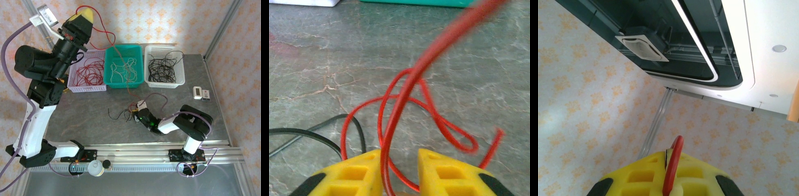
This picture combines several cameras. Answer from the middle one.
The depth of the spot at (379, 47) is 7.0 inches.
The camera sees the spot at (329, 112) at a depth of 5.6 inches.
When the spot at (382, 55) and the spot at (413, 127) are compared by distance to the camera, the closer is the spot at (413, 127).
